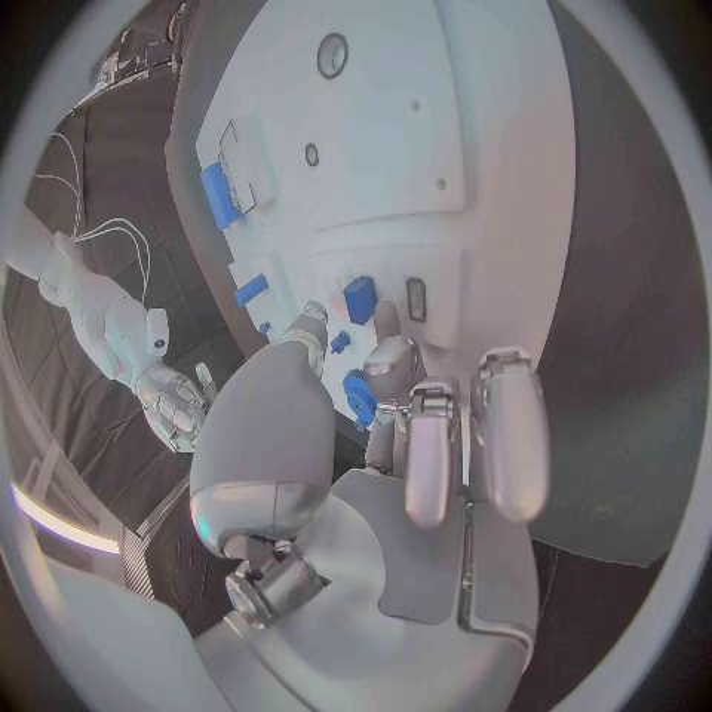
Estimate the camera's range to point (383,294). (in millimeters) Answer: around 129 millimeters
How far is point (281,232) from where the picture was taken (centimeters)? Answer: around 16.7 centimeters
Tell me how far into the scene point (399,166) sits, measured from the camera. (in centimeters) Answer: around 7.8 centimeters
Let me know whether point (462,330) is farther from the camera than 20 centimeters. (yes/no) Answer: no
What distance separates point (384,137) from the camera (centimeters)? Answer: around 7.3 centimeters
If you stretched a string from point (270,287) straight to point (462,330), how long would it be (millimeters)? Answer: around 200 millimeters
